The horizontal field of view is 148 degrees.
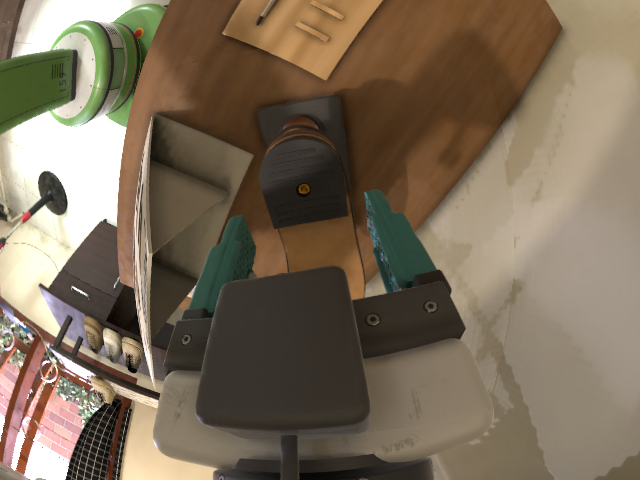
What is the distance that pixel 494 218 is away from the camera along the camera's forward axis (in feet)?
1.081

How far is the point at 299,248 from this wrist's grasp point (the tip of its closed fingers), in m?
0.086

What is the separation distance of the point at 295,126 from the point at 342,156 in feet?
0.711

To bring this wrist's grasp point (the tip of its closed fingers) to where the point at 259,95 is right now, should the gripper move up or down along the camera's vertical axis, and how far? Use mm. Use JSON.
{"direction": "up", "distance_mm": 201}

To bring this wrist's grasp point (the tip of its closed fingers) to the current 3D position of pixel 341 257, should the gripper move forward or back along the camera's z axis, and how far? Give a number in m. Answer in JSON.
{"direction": "forward", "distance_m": 0.094}

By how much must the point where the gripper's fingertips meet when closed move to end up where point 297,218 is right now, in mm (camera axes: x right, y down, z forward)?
(-9, -4, 27)

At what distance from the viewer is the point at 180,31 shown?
0.758 feet

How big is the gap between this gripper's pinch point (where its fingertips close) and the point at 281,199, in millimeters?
30

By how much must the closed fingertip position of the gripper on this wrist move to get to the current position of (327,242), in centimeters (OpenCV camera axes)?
(1.6, 1.5, 8.1)

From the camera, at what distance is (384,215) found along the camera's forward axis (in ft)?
0.400

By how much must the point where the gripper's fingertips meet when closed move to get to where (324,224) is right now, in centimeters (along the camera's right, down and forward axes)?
(1.2, -0.2, 6.8)

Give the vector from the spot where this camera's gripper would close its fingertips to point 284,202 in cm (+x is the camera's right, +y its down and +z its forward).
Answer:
(-1.7, -1.5, 1.8)

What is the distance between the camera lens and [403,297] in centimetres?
7.1

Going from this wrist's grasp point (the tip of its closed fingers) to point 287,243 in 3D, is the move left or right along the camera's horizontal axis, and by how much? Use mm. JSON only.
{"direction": "left", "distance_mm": 23}

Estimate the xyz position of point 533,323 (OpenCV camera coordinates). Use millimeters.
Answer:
(270, 105, 217)

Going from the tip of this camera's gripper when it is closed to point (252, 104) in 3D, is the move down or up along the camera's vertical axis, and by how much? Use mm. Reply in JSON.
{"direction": "up", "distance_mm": 190}

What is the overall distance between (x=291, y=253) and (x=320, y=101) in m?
0.227

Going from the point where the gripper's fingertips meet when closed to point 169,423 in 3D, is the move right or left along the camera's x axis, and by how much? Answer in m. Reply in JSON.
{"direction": "left", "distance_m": 0.033}

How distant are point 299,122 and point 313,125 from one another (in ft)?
0.050

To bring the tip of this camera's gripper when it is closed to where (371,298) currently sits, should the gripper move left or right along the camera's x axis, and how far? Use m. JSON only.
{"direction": "right", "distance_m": 0.024}
